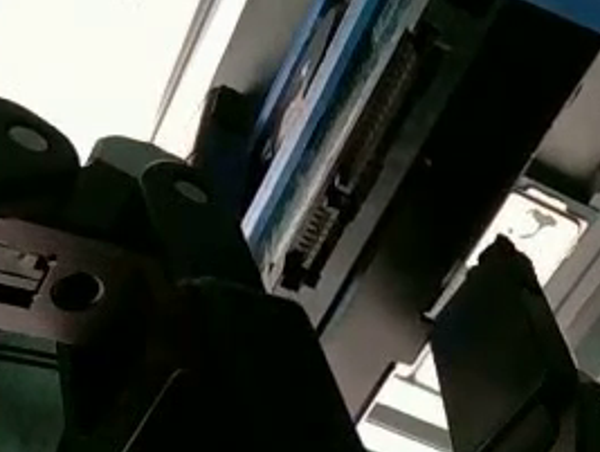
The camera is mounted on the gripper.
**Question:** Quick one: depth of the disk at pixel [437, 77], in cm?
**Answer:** 11

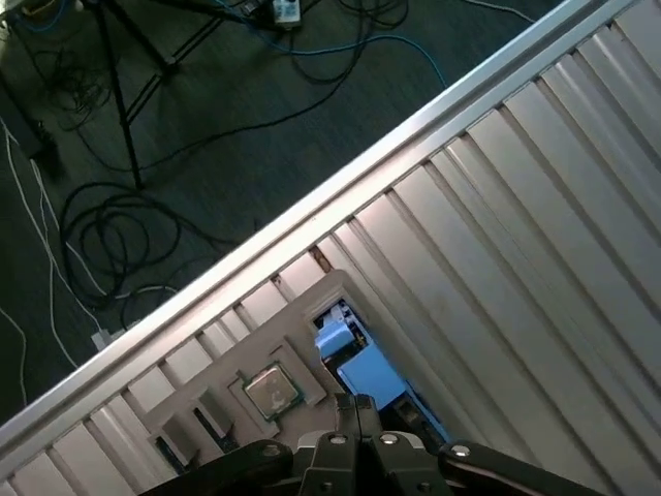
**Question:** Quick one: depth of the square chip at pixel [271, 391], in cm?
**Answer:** 32

